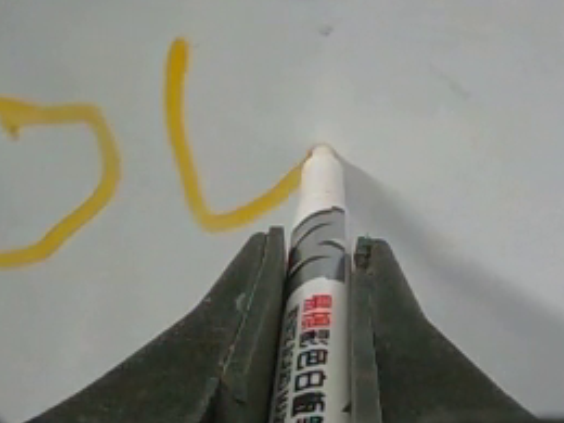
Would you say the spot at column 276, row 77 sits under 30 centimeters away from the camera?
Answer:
yes
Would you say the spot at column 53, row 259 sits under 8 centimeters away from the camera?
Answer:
no
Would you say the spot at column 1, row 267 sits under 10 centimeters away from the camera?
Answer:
no
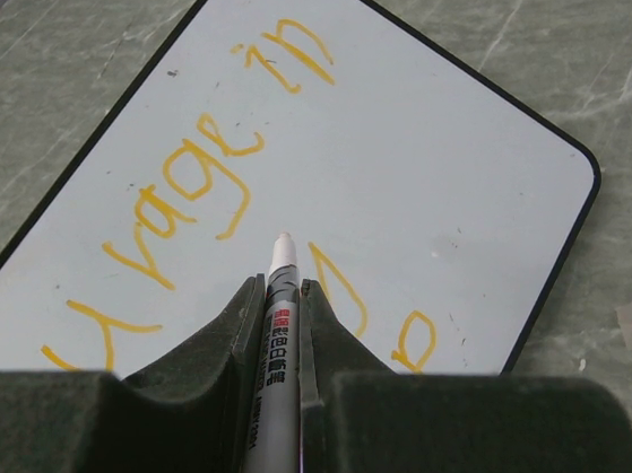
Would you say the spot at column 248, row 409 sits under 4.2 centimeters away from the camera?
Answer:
no
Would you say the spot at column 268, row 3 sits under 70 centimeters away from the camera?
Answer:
yes
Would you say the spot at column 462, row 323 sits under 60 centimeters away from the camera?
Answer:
yes
